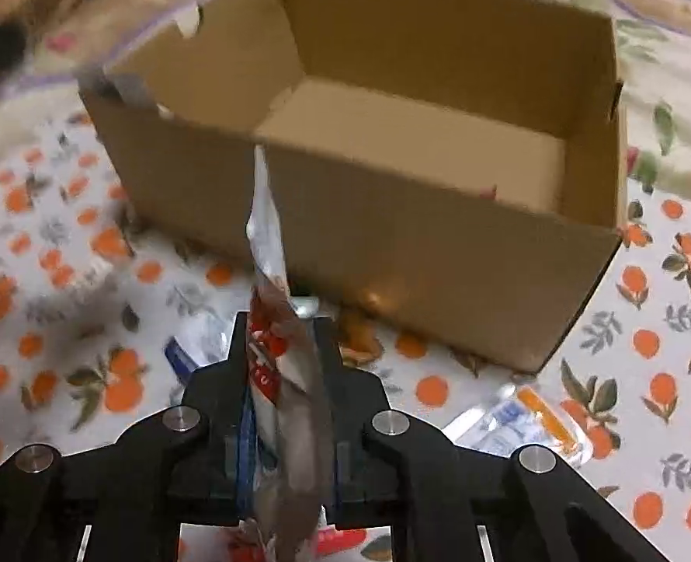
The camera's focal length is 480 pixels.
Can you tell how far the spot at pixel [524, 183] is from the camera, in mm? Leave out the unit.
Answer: 354
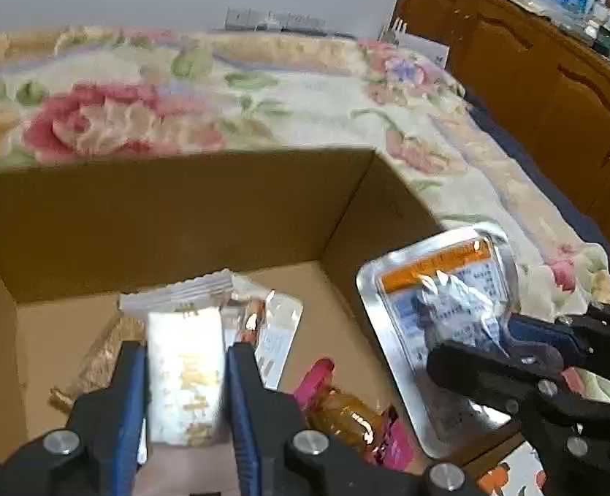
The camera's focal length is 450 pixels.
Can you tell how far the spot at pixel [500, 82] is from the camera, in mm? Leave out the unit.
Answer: 1435
